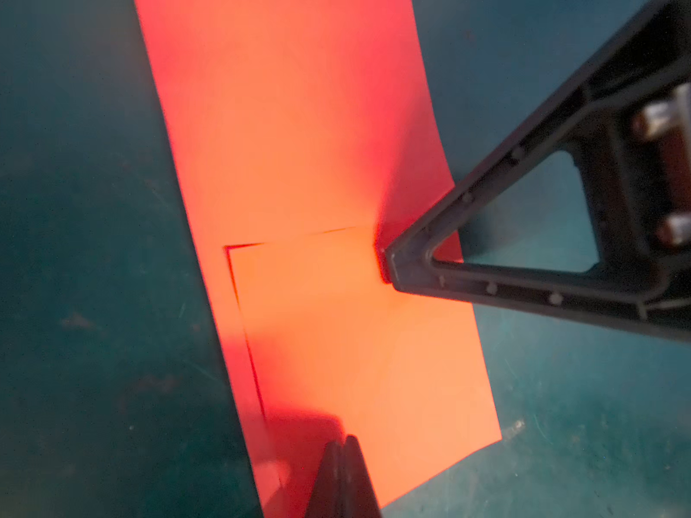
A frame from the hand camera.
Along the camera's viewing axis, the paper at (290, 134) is 96 mm out.
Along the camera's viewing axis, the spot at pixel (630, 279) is 67 mm out.
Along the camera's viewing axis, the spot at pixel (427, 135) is 117 mm out.
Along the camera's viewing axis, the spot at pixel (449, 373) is 112 mm out.
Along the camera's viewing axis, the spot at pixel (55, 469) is 67 mm out.
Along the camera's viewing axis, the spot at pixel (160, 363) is 78 mm out.
